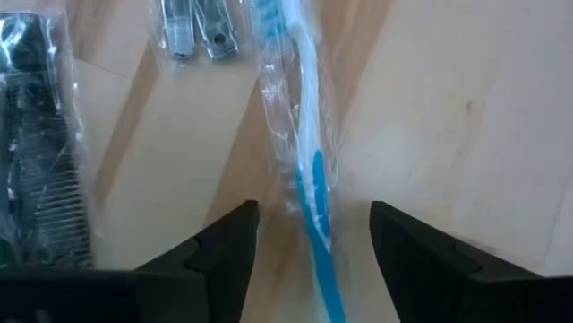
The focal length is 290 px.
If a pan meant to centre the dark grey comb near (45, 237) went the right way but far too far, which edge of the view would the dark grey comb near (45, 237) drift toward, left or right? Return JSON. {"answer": "right"}
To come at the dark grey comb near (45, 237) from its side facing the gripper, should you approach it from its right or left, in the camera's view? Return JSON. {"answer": "right"}
